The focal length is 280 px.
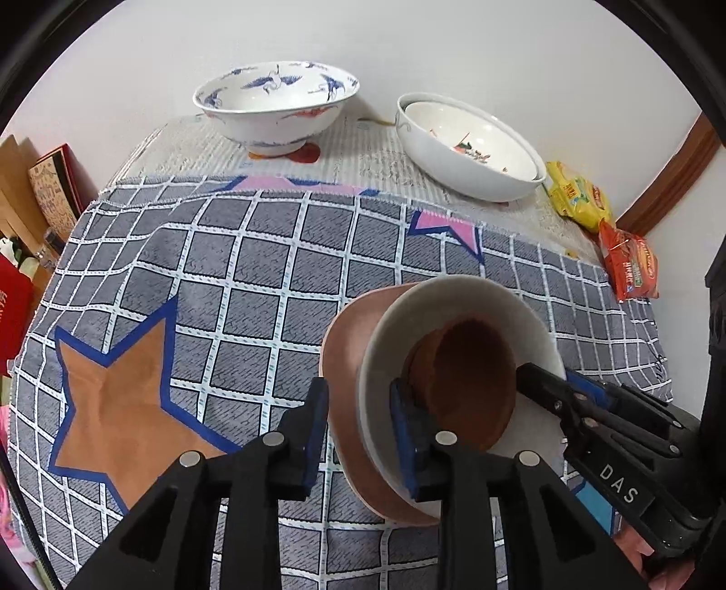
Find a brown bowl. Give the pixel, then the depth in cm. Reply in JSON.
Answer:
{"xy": [472, 376], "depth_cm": 13.4}

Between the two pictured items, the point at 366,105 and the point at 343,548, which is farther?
the point at 366,105

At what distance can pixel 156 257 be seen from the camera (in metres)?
0.171

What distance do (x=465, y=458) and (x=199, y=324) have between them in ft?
0.597

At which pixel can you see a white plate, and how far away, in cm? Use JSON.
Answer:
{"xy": [458, 299], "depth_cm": 14.1}

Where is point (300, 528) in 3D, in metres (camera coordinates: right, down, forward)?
(-0.035, 0.129, 0.131)

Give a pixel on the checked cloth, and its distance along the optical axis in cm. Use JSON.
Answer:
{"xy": [254, 254], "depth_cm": 19.3}

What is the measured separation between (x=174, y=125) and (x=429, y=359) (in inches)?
18.16

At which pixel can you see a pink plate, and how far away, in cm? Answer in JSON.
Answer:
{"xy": [345, 362], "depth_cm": 14.2}

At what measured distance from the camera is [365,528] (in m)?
0.138

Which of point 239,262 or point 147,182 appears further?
point 147,182

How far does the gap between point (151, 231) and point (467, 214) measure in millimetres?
309

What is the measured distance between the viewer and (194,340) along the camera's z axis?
0.170 m

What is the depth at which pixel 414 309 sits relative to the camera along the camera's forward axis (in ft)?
0.432

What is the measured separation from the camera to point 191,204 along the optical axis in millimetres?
197

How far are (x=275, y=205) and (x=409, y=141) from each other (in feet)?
0.507

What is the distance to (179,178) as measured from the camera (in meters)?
0.228

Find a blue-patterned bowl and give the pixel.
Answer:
(277,105)

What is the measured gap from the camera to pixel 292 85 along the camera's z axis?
0.267 m

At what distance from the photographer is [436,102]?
29.0 centimetres

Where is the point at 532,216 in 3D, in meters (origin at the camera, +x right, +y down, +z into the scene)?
(0.237, -0.135, 0.308)

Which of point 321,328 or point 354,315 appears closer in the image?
point 354,315
